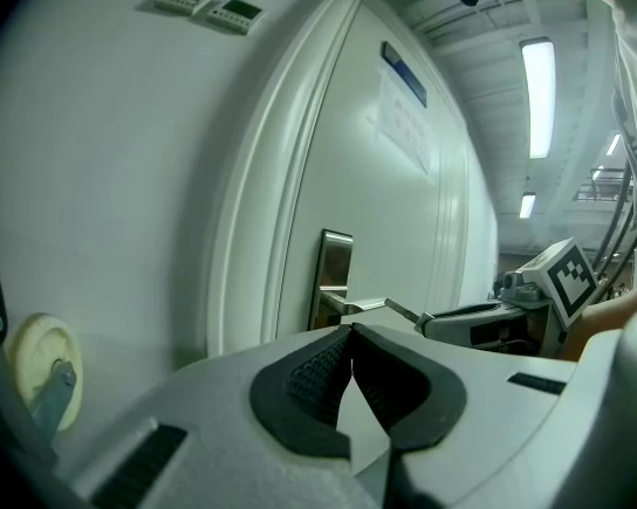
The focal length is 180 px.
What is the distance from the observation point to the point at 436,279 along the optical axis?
624 mm

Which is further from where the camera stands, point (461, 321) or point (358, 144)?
point (358, 144)

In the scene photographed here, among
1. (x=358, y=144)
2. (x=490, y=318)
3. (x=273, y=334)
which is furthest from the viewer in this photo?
(x=358, y=144)

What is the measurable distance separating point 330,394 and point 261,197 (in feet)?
0.742

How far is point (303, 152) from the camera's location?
0.267 metres

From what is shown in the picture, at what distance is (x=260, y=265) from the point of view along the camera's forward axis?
24.9cm

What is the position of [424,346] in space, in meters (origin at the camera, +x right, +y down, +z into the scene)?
(0.047, 0.044, 0.069)

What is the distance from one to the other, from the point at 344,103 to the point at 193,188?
1.102ft

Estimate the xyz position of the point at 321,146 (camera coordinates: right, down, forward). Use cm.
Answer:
(0.1, -19.5, 28.7)

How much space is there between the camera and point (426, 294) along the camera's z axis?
59.0 cm

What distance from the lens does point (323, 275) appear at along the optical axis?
1.031ft

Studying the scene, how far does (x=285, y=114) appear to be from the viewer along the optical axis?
0.720ft

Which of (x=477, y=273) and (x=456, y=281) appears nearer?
(x=456, y=281)

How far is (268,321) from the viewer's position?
27.4 cm

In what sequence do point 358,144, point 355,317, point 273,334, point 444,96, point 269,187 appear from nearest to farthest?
1. point 269,187
2. point 273,334
3. point 358,144
4. point 355,317
5. point 444,96

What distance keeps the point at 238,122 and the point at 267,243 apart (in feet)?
0.589

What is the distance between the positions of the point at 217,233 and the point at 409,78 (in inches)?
30.79

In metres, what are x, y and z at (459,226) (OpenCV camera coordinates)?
(0.743, -0.138, 0.753)

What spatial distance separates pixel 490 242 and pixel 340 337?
2.864 meters

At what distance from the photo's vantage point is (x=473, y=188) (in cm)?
100.2

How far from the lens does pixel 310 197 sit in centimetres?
29.2

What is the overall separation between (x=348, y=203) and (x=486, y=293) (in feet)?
10.157

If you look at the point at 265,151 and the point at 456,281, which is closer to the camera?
the point at 265,151
